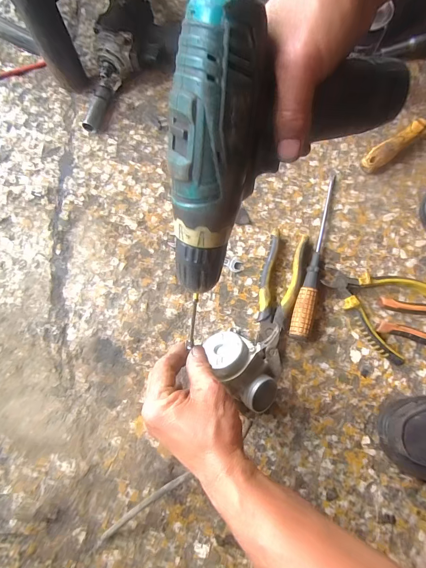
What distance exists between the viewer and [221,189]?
21.5 cm

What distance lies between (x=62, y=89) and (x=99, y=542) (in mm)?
658

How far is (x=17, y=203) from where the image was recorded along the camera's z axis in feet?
1.660

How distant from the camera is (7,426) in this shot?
1.457 ft

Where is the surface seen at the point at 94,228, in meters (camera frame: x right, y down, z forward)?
(-0.176, -0.083, 0.497)

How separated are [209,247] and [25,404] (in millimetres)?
376

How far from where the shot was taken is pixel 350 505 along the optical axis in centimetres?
41.8

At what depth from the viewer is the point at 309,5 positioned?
7.21 inches

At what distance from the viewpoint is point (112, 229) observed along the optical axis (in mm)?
496

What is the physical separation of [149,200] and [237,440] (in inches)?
14.34

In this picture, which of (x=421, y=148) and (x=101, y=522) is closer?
(x=101, y=522)

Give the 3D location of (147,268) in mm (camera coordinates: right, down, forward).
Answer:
(-95, -22, 485)

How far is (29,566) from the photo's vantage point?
409 mm

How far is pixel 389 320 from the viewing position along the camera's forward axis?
0.463 m

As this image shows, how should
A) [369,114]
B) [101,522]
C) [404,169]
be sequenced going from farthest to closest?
[404,169] → [101,522] → [369,114]

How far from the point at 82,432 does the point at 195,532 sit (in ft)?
0.629

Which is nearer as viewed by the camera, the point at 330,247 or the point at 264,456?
the point at 264,456

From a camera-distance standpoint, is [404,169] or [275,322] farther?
[404,169]

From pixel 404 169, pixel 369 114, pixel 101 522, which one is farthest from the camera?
pixel 404 169

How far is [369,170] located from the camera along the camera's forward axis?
488 millimetres

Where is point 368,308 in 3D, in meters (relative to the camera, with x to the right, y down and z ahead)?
(0.219, 0.035, 0.469)

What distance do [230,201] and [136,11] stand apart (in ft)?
1.496

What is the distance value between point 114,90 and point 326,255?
0.425m
